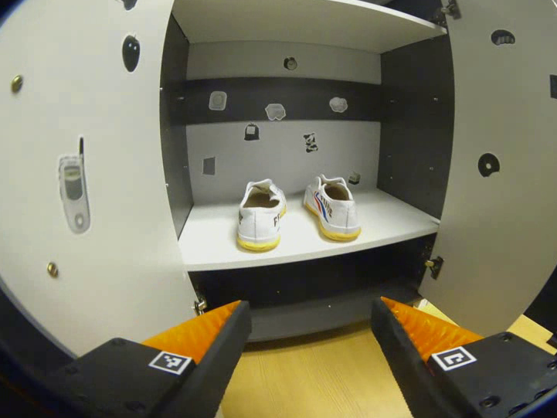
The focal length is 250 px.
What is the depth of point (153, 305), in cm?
16.8
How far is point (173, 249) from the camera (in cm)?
27.0
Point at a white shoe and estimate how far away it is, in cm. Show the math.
Pixel: (263, 232)
Opposite edges: (239, 210), (279, 218)
Apparent span = √((279 − 239)² + (218 − 210)²) = 41 px
True span ≈ 5.8 cm
Distance from the camera = focal length × true span / apparent span = 250 × 5.8 / 41 = 35.4 cm
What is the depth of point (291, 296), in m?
0.47
